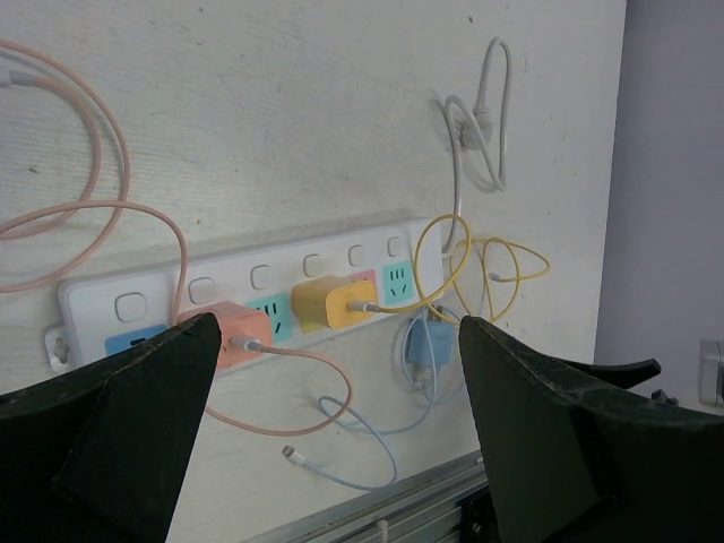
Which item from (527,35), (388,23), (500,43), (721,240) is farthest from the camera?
(721,240)

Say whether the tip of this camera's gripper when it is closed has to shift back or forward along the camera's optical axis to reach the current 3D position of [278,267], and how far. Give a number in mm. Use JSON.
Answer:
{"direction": "forward", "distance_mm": 159}

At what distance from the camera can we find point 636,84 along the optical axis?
0.717 meters

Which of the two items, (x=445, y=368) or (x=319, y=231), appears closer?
(x=319, y=231)

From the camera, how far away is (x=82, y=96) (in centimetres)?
25.1

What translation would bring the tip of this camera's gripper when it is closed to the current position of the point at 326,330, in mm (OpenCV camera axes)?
(-16, 25, 192)

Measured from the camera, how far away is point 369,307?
28.8cm

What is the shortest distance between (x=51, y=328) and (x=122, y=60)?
0.535 ft

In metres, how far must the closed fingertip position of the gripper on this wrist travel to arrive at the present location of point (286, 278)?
0.169

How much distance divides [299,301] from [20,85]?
0.198m

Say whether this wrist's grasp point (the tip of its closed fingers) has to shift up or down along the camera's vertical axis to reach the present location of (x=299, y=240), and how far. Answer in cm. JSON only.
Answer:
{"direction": "up", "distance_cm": 4.3}

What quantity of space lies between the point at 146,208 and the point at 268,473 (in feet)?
0.747

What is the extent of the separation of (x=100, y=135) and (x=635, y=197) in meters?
0.766

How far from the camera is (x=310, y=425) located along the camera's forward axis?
37.5 centimetres

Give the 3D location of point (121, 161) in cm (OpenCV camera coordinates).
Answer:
(-14.0, -6.9, 26.7)

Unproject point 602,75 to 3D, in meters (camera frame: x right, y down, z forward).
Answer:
(0.375, -0.302, 0.662)

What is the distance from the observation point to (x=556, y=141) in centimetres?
59.0

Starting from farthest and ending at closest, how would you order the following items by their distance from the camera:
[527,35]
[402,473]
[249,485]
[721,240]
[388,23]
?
[721,240] → [527,35] → [402,473] → [388,23] → [249,485]

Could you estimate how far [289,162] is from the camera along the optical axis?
339 millimetres

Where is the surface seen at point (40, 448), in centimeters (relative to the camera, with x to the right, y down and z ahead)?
(-4.7, 2.6, 6.6)

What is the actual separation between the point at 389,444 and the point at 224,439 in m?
0.179

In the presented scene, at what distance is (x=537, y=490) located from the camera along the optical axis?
0.088m

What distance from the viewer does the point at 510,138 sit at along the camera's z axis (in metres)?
0.523

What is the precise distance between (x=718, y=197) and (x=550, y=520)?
76.6cm

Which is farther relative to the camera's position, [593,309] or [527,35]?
[593,309]

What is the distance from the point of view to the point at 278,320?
31.2cm

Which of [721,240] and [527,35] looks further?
[721,240]
